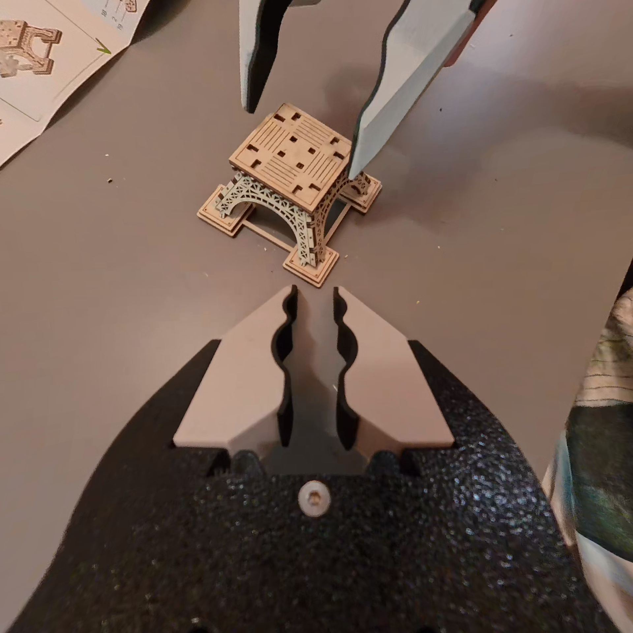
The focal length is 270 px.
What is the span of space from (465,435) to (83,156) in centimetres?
23.6

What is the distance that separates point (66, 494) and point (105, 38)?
0.882 ft

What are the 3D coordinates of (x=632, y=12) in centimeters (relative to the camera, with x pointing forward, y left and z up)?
(25.3, -30.1, 29.0)

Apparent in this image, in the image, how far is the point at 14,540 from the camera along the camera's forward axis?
0.115 meters

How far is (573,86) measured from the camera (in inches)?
8.72

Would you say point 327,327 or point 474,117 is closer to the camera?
point 327,327

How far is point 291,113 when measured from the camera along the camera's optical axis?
136mm

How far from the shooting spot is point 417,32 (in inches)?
3.59

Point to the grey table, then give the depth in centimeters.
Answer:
(120, 274), 14.7 centimeters

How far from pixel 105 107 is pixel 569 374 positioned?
0.333m

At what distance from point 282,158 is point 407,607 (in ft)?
0.505

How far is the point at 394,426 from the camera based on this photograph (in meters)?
0.068

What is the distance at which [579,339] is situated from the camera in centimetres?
16.8

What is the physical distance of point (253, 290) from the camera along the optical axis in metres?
0.153

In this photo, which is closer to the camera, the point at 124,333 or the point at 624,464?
the point at 124,333

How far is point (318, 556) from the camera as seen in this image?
43 millimetres

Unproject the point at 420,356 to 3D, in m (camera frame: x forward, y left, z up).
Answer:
(0.089, -0.035, -0.014)

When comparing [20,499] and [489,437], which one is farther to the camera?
[20,499]
